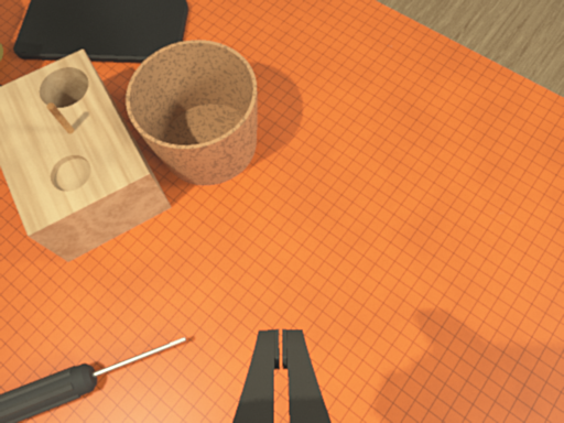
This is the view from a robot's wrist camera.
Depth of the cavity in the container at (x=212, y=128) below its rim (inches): 2.4 inches
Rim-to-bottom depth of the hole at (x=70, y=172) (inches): 0.2 inches
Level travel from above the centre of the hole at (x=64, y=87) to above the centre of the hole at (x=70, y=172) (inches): 2.7 inches
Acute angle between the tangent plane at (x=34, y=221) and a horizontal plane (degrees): 0°
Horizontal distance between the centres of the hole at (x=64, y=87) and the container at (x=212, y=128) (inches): 3.6 inches
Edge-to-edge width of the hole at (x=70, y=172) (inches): 1.0 inches
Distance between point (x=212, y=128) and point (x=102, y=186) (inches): 4.2 inches
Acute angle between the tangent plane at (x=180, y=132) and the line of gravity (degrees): 90°
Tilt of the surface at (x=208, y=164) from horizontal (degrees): 85°
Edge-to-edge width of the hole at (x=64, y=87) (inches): 1.3 inches
